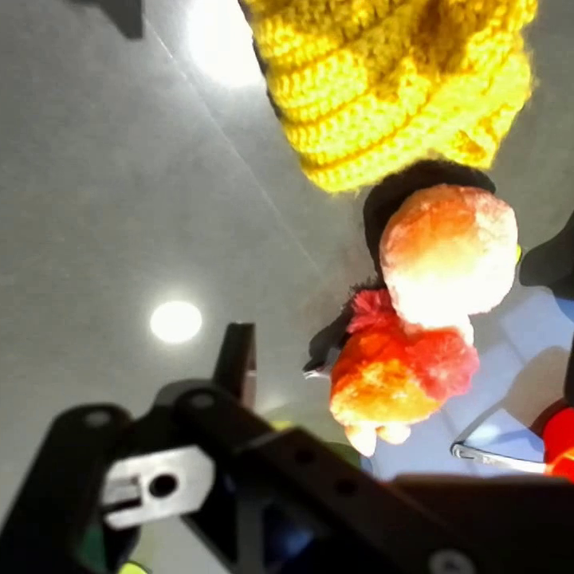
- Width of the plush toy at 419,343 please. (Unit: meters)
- 0.082m wide.
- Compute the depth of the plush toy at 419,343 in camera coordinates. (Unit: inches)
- About 14.4in.
